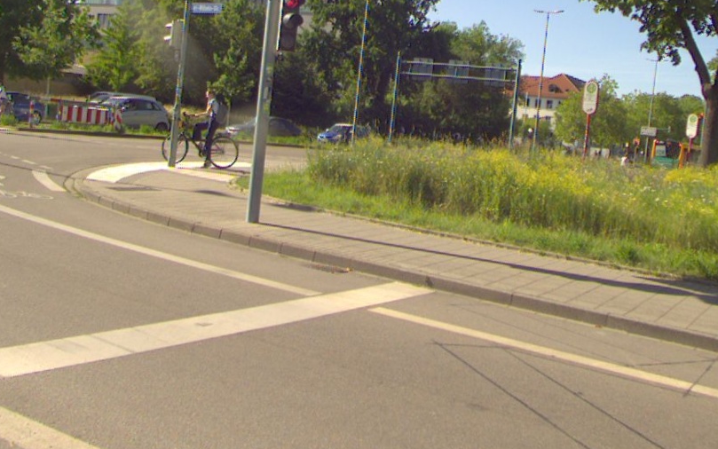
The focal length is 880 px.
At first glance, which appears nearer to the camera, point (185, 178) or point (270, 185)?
point (270, 185)

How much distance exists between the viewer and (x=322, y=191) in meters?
15.4

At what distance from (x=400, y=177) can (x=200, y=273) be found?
22.6ft

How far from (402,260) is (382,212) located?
3.30m

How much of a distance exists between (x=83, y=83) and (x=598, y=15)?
175 feet

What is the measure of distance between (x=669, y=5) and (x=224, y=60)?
1967 inches

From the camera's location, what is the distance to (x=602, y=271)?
11.3 metres

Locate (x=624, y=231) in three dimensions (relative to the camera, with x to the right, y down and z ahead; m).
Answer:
(4.02, 0.09, 13.37)

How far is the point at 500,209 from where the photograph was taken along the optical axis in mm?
14190

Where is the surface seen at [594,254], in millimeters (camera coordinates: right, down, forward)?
(3201, 375, 12031)

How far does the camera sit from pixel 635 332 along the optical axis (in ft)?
28.4

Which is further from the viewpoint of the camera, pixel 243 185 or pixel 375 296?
pixel 243 185

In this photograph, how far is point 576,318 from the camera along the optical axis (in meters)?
8.93

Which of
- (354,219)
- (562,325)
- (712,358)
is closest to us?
(712,358)

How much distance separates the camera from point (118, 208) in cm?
1295

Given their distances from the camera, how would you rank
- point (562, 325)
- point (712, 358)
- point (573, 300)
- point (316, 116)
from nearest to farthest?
1. point (712, 358)
2. point (562, 325)
3. point (573, 300)
4. point (316, 116)

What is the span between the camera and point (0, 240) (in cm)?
928

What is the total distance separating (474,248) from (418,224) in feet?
4.79

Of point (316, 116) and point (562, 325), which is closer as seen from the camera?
point (562, 325)

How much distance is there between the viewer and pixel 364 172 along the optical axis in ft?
51.8

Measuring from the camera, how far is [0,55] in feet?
162

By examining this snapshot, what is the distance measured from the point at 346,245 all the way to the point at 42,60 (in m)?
37.9

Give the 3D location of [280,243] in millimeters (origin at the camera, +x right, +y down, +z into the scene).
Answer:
(-965, 220, 10875)
